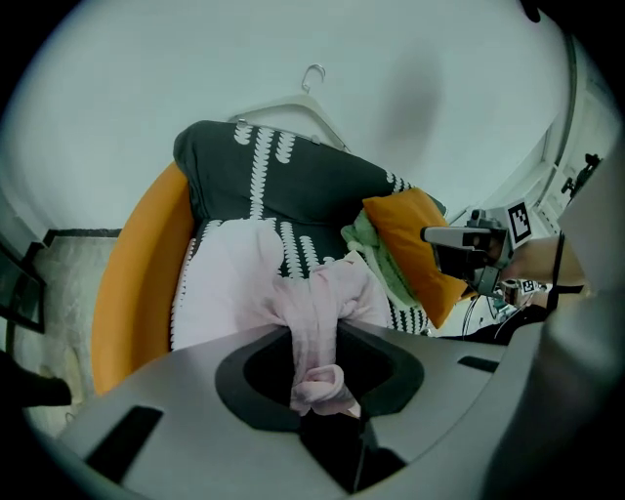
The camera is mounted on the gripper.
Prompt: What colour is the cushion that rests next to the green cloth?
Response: Orange

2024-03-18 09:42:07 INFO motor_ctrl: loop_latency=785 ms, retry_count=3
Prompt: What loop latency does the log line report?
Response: The log line reports a loop latency of 785 ms.

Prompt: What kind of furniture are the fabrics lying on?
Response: They are lying on an armchair or sofa with a dark patterned cover.

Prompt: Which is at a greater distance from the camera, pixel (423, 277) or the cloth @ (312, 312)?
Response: Pixel (423, 277)

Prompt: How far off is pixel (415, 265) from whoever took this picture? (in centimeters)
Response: 43.6 cm

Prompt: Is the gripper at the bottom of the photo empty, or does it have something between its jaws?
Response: It has pink fabric between its jaws.

